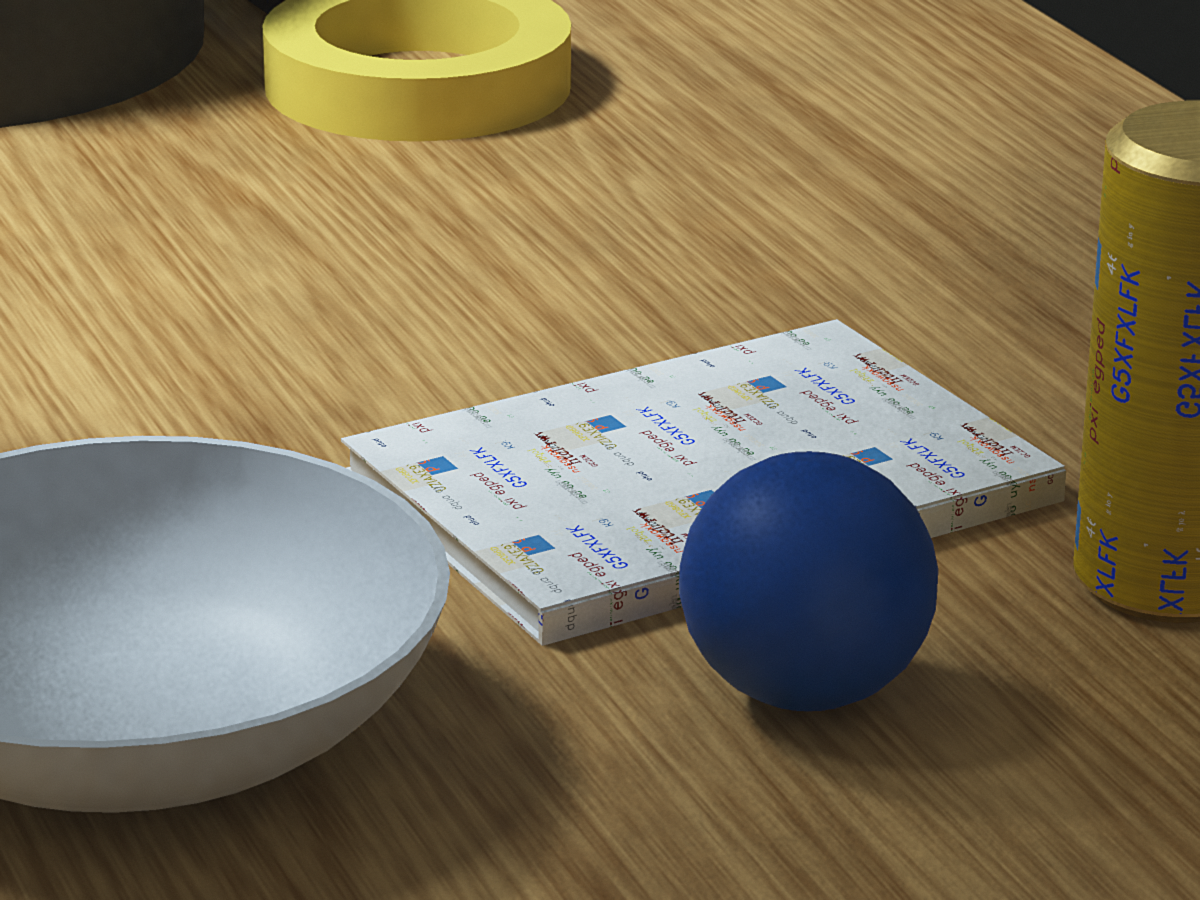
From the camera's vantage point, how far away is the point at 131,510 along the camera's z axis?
97.0cm

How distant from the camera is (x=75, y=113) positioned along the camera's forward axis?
1.31m

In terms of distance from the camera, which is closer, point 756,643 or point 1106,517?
point 756,643

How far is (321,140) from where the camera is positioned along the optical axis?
1.29 meters

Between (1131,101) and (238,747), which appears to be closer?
(238,747)

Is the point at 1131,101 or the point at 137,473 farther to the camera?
the point at 1131,101

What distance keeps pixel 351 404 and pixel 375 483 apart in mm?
146

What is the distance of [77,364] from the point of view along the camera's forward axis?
111.6 centimetres

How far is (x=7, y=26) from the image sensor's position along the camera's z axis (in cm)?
128.1

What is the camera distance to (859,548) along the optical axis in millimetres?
892

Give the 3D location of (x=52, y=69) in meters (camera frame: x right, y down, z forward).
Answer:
(-0.198, -0.138, 1.297)

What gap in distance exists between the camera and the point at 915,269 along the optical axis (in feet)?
3.90

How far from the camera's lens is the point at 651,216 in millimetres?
1228

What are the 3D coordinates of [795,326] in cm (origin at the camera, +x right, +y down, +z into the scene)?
(6.3, -4.0, 114.7)

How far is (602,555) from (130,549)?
12.8cm

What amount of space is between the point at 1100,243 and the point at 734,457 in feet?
0.47

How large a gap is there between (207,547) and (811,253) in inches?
12.09
